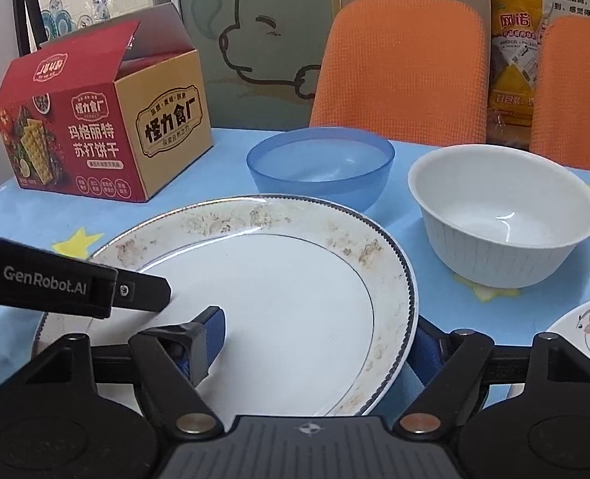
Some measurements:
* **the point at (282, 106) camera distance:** 1420 millimeters
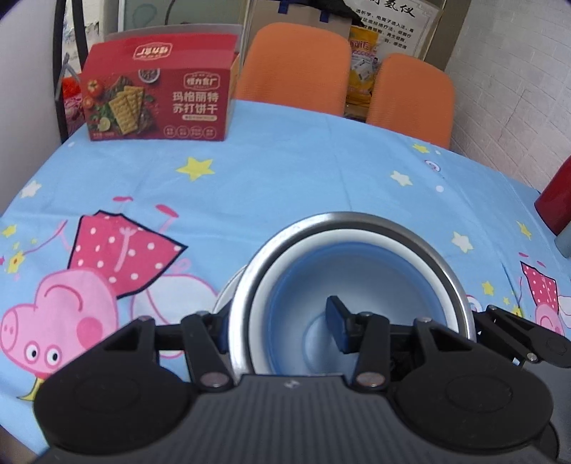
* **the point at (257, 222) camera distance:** 256 millimeters
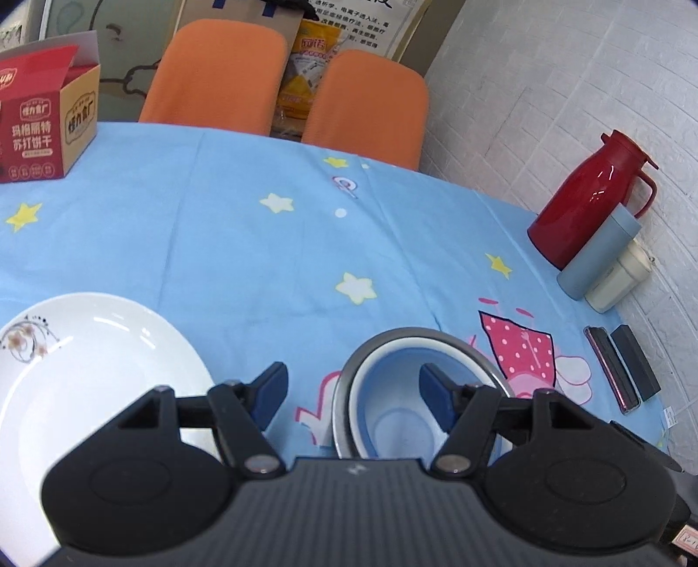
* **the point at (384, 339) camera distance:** 205 millimeters
